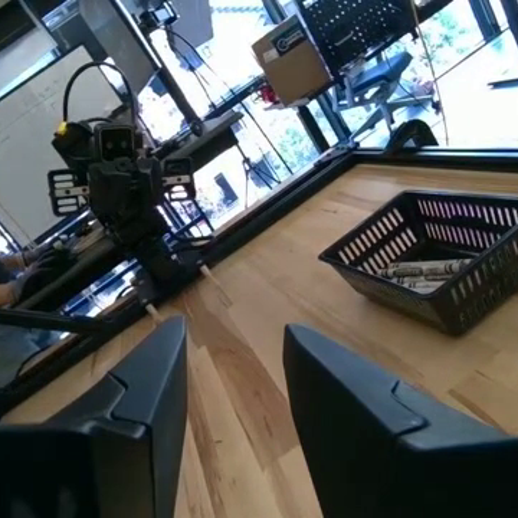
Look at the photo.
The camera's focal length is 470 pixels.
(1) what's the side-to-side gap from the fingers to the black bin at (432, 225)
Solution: right by 7.8 inches
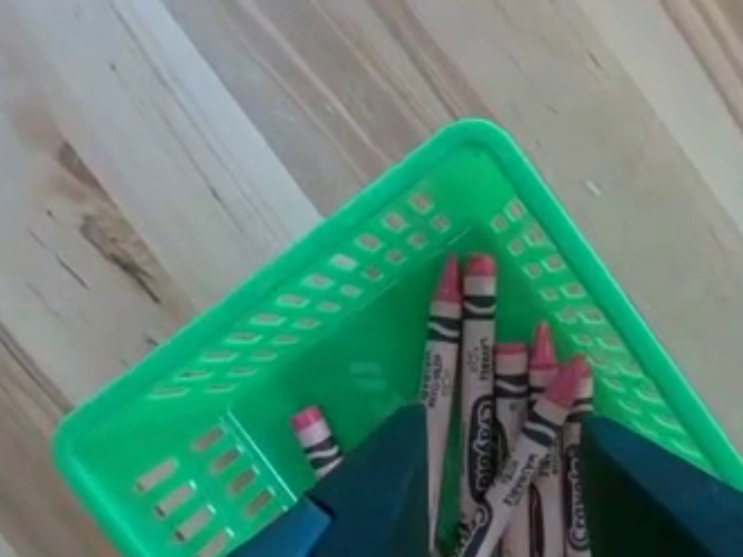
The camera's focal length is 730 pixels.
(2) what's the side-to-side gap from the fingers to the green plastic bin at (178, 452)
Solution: left by 3.1 inches
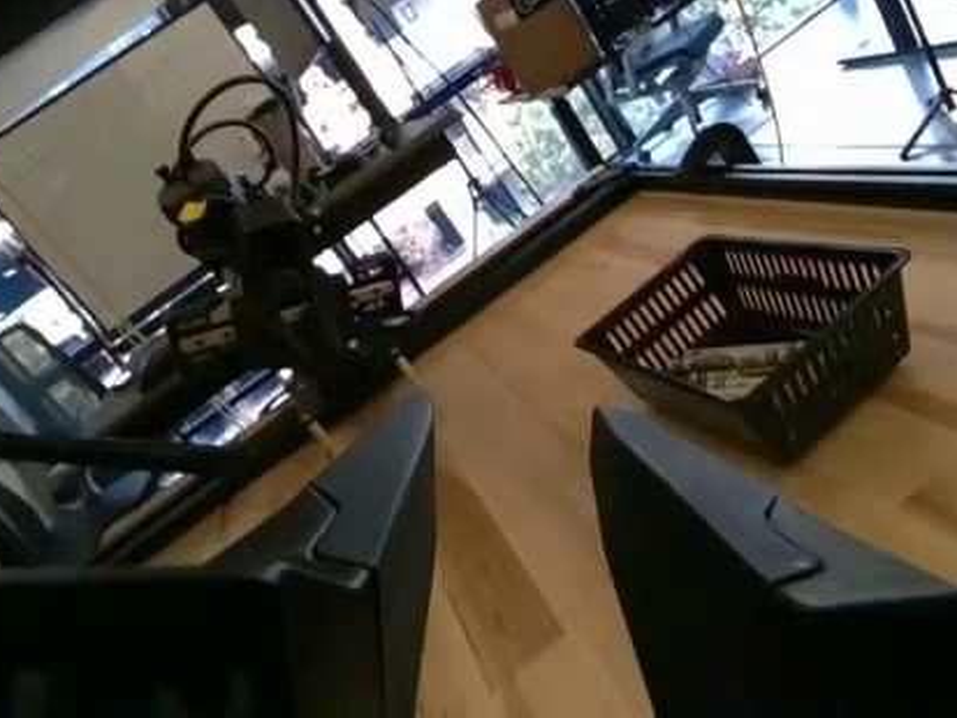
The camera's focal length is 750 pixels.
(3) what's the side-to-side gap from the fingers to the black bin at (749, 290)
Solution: right by 6.3 inches
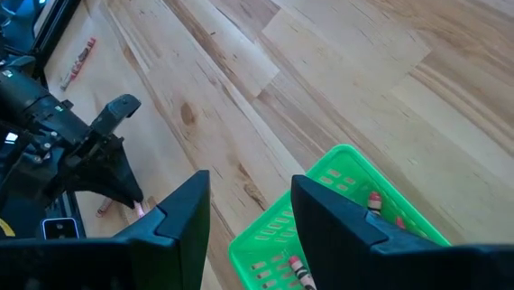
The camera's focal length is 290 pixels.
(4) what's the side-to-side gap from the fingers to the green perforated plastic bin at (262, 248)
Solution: right by 0.5 inches
